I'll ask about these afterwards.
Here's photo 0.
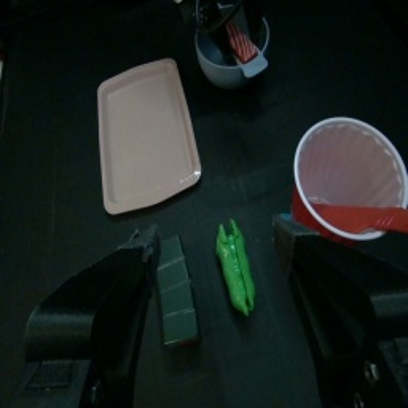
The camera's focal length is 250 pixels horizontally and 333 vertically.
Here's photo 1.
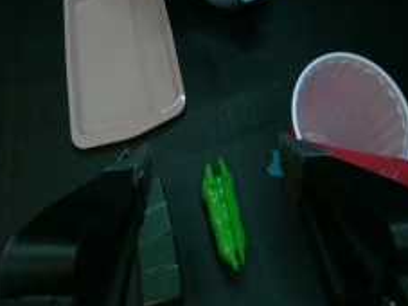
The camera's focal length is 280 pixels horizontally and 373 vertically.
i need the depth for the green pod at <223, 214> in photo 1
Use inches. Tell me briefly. Close to 11.8in.
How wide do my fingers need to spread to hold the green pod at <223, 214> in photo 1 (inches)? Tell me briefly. Close to 1.3in.
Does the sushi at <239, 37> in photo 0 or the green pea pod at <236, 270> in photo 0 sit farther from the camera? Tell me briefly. The sushi is farther.
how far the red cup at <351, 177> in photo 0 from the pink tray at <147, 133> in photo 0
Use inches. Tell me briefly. ~12.0in
